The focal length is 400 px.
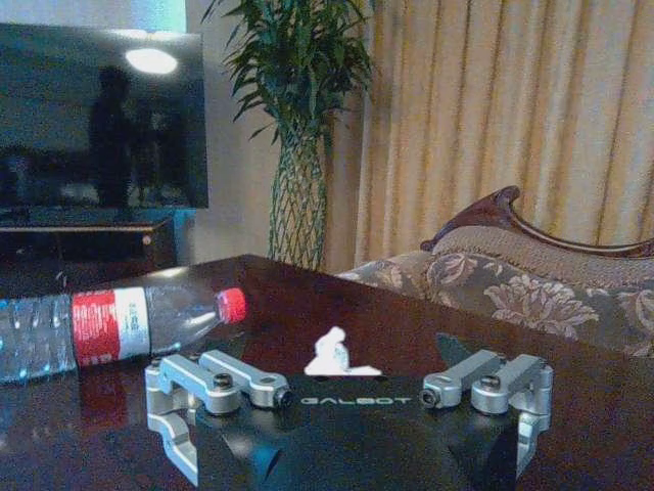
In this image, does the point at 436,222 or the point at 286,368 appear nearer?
the point at 286,368

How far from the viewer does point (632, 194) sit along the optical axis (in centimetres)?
168.7

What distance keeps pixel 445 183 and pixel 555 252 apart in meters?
0.931

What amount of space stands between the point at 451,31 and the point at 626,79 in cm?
86.0

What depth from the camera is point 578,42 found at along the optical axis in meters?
1.733

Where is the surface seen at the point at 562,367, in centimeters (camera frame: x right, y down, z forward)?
(20.7, 10.4, 34.3)

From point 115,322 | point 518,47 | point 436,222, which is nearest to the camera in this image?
point 115,322

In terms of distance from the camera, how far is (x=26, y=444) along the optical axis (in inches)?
9.89

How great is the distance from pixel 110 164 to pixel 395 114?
64.41 inches

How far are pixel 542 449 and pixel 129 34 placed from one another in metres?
2.475

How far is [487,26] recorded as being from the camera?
1.970 meters

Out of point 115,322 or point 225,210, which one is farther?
point 225,210

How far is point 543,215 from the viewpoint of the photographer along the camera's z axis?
6.301 ft

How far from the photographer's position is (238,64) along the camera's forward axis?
1971 mm

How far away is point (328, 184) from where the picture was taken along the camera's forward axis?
2.759m

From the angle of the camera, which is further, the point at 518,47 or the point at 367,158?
the point at 367,158

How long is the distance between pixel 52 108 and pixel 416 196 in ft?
6.657

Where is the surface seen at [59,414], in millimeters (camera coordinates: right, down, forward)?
(-185, 118, 279)

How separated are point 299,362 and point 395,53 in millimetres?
2359

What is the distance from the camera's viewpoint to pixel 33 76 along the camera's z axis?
6.585 feet

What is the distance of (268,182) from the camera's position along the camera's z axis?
2.917m

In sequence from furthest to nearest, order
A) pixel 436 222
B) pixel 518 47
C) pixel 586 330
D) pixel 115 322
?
pixel 436 222, pixel 518 47, pixel 586 330, pixel 115 322

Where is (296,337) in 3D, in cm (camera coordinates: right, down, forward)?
(-2.6, 9.0, 40.4)
